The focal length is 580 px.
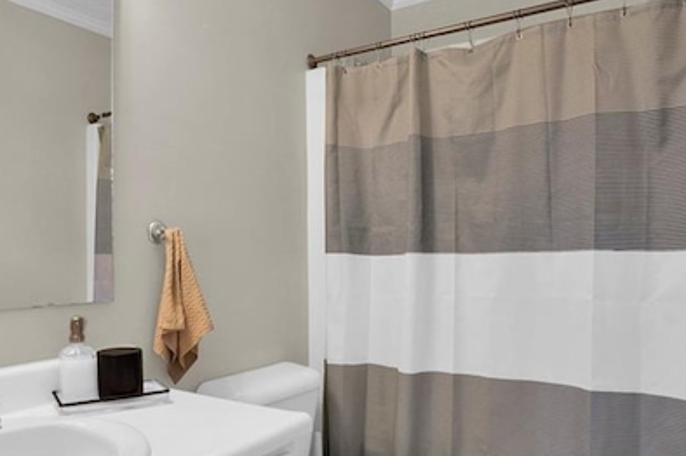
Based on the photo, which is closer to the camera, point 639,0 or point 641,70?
point 641,70

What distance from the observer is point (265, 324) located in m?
1.96

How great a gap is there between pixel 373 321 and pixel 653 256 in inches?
34.1

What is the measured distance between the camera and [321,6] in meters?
2.33

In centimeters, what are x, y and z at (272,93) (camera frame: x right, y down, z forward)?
(-25, -47, 204)

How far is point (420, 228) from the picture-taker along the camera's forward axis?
1972mm

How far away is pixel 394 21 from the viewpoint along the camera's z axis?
2944mm

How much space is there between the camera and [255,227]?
1.92 meters

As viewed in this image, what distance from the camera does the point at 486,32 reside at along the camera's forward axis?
8.58 ft

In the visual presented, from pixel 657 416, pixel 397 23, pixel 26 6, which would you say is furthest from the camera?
pixel 397 23

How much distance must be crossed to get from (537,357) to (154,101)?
137cm

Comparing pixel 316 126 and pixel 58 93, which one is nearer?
pixel 58 93

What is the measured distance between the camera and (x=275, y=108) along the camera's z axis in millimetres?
2057

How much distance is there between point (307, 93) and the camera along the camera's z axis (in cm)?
222

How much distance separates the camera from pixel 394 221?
6.67 ft

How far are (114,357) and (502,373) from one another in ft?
3.98

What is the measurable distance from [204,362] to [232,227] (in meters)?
0.44

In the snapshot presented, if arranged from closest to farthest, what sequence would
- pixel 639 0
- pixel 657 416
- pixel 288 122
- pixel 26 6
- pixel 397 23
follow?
1. pixel 26 6
2. pixel 657 416
3. pixel 288 122
4. pixel 639 0
5. pixel 397 23

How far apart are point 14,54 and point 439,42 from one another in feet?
6.46

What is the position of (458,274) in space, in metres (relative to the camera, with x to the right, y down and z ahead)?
(0.37, 0.15, 1.95)

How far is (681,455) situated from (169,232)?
1.51m

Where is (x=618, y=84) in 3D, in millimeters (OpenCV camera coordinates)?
(767, -401, 1762)

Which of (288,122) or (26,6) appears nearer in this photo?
(26,6)
